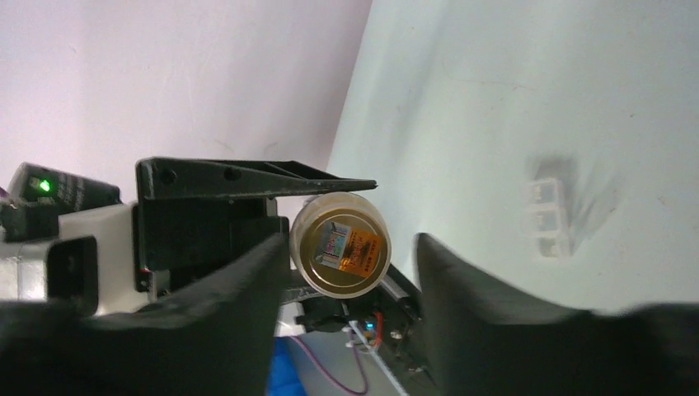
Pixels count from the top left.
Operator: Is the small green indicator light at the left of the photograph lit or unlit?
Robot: The green indicator light is lit.
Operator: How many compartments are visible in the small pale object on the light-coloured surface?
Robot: Three compartments.
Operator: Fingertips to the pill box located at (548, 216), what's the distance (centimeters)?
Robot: 31.6 centimeters
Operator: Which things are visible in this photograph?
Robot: The photograph shows black gripper parts, a round metallic container with an orange and white label, a small pale object with compartments, a light-coloured surface, and some cables.
